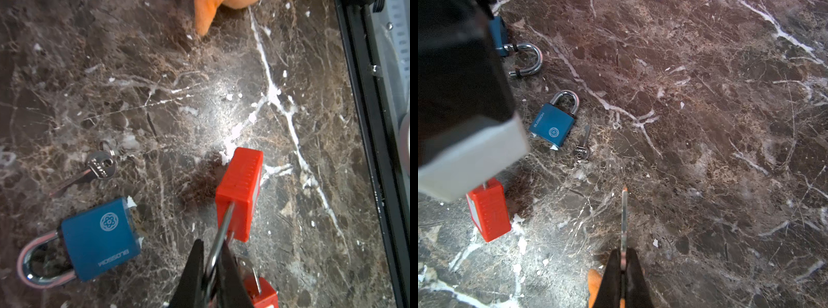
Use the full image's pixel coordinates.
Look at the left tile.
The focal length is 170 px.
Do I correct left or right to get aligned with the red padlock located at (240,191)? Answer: right
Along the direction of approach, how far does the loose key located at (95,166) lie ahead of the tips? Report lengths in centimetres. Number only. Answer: 3.8
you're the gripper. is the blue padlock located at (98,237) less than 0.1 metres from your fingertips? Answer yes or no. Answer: yes
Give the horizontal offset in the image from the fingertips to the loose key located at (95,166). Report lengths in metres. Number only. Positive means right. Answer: -0.075
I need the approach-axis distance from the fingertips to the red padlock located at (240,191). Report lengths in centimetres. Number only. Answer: 1.6
